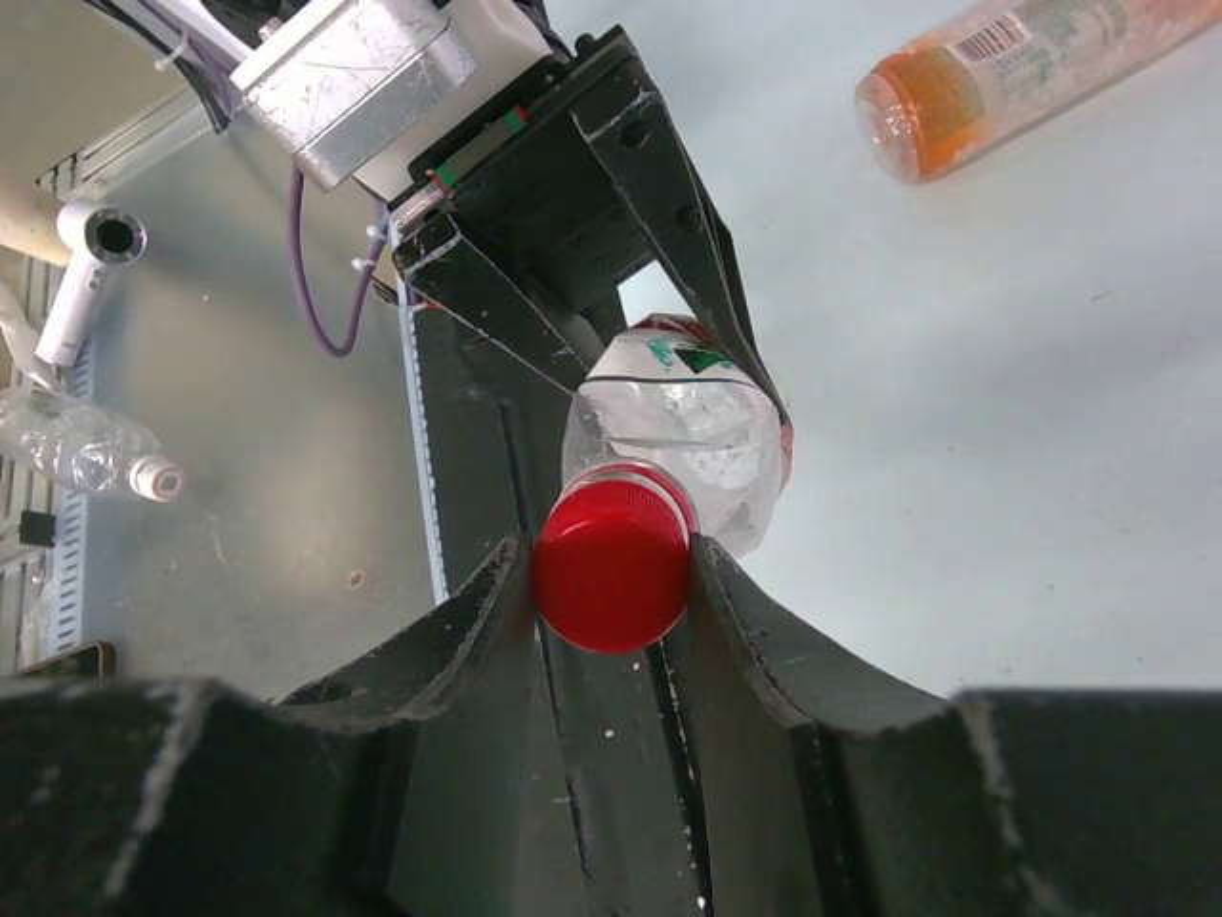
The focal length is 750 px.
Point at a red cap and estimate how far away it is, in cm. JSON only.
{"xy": [608, 572], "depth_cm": 13.7}
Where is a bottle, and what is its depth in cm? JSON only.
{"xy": [90, 449], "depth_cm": 56.3}
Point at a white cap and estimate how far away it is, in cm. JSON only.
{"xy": [155, 476], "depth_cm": 54.6}
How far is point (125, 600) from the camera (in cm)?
57.8
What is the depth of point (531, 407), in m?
0.47
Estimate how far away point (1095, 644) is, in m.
0.33
